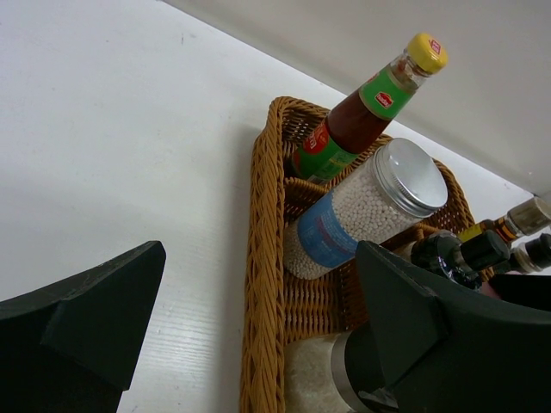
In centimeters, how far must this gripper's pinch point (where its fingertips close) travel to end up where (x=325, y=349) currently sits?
11.0

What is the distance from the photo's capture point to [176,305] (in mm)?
267

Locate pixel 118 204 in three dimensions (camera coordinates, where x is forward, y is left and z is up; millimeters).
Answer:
(285, 129, 6)

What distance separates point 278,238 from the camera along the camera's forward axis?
0.27m

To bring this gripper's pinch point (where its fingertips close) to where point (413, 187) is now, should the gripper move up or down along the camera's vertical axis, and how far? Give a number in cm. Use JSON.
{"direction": "up", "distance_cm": 3.2}

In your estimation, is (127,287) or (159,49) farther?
(159,49)

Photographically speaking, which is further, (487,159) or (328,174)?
(487,159)

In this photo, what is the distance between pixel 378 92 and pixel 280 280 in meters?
0.18

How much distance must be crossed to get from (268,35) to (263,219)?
0.36 m

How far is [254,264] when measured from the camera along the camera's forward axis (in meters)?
0.29

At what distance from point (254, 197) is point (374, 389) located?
0.21 m

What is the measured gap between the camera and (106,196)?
0.28 m

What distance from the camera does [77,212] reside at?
26.7 cm

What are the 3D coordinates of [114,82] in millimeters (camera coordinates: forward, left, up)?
(349, 163, 136)

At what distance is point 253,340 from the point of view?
25.8 centimetres

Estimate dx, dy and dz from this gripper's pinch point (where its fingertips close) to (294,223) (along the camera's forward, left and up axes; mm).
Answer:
(163, -29, 5)

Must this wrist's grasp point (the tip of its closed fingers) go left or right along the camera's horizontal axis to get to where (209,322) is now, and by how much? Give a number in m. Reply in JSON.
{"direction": "left", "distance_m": 0.044}

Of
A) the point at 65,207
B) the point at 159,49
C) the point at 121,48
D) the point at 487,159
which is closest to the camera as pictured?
the point at 65,207

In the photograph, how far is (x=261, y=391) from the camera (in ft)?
0.70

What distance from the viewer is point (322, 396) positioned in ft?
0.69

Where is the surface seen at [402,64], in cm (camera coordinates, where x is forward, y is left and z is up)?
(26.4, -10.6, 11.6)

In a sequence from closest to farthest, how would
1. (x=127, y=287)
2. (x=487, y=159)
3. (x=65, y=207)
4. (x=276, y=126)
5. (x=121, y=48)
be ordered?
(x=127, y=287)
(x=65, y=207)
(x=276, y=126)
(x=121, y=48)
(x=487, y=159)

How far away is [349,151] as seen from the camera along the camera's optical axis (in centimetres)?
32.4

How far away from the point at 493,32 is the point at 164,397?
0.63 m

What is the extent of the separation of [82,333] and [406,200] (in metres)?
0.19

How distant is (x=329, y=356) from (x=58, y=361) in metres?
0.17

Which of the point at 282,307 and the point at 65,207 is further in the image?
the point at 65,207
